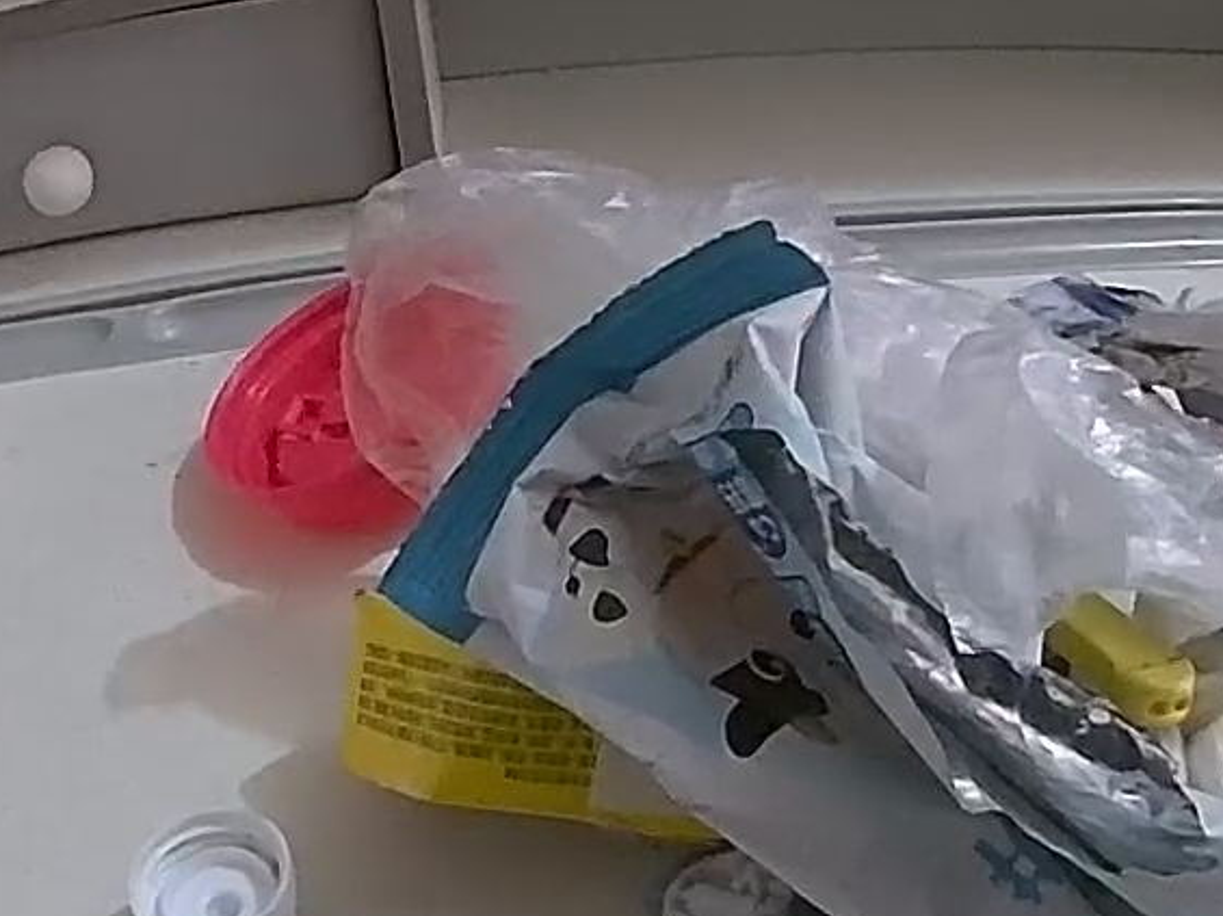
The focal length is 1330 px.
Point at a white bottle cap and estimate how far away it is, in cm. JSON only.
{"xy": [208, 886], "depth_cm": 23.4}
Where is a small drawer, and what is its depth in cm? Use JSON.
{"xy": [234, 105], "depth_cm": 42.6}
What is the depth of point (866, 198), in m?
0.433
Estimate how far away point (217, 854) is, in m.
0.240
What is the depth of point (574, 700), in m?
0.185
